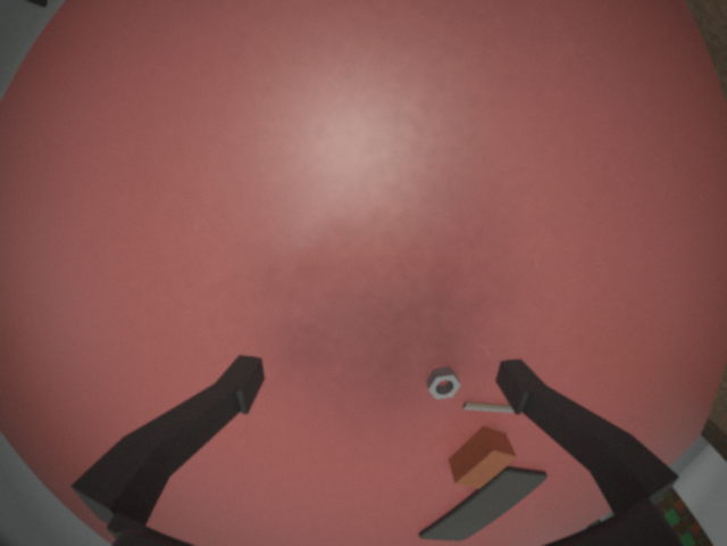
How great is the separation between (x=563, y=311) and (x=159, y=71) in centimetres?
32.3

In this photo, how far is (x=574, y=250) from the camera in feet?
0.55

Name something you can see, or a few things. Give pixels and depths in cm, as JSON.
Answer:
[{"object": "block", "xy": [481, 457], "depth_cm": 18.8}, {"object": "phone", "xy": [485, 504], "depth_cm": 23.8}, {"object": "nut", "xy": [445, 388], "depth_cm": 19.2}]

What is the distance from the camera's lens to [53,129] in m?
0.14

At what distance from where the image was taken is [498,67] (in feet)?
0.45

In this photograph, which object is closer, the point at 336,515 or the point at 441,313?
the point at 441,313

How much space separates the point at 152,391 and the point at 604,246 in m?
0.38

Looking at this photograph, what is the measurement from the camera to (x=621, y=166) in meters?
0.15

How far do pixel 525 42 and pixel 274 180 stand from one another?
0.586 feet

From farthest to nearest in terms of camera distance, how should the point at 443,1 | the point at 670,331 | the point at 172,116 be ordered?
the point at 670,331, the point at 172,116, the point at 443,1

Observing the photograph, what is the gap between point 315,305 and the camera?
0.588 ft

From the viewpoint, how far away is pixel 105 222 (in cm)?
16.3

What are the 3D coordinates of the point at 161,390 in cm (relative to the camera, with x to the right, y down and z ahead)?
(-17.3, 10.1, 20.5)

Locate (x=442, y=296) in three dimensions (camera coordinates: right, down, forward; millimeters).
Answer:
(48, 14, 177)

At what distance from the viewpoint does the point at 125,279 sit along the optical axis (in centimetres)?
17.6

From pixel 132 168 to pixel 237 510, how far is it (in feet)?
1.21

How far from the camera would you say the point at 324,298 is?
0.18m

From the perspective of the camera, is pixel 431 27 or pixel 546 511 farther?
pixel 546 511
